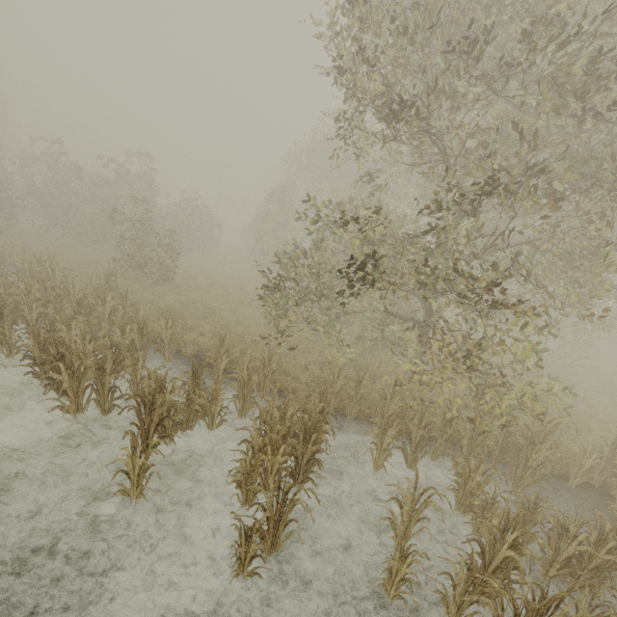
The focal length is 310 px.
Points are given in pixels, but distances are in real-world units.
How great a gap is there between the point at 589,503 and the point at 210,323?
1270 centimetres

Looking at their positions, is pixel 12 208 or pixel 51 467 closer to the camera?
pixel 51 467

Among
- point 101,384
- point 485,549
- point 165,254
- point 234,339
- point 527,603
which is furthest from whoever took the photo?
point 165,254

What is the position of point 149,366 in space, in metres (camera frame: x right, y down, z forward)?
(-4.95, 1.82, 9.62)

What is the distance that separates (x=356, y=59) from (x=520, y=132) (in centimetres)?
270

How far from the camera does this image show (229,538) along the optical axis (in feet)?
17.2

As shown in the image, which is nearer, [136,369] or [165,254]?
[136,369]

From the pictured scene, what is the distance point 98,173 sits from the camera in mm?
21391

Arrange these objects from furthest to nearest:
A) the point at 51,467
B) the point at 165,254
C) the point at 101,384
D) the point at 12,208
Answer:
the point at 12,208 > the point at 165,254 > the point at 101,384 > the point at 51,467

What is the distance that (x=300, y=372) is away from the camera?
1062 centimetres

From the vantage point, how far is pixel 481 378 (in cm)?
650

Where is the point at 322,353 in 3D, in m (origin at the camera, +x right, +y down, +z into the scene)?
(0.59, 1.89, 13.01)

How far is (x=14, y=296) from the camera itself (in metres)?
9.59

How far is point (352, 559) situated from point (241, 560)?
2010 mm

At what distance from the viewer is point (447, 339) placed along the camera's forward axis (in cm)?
518

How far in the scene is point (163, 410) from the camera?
6.23m

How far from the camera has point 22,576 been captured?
167 inches

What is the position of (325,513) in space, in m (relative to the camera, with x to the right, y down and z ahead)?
(0.33, 3.99, 6.01)

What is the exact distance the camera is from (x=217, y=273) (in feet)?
72.5

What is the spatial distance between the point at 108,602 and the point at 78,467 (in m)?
2.77

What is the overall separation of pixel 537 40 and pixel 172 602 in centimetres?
990

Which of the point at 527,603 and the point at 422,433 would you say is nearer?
the point at 527,603

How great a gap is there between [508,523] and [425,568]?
5.89 ft
